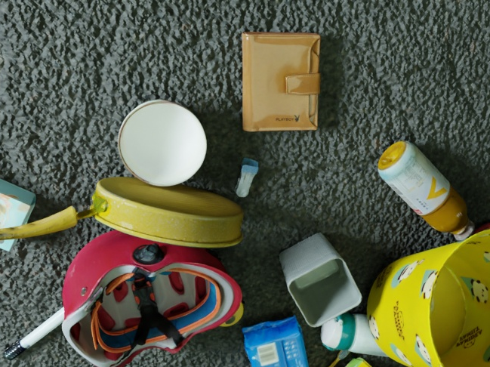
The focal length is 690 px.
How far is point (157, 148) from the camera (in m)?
0.896
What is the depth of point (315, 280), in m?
0.999
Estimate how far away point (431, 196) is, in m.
1.020
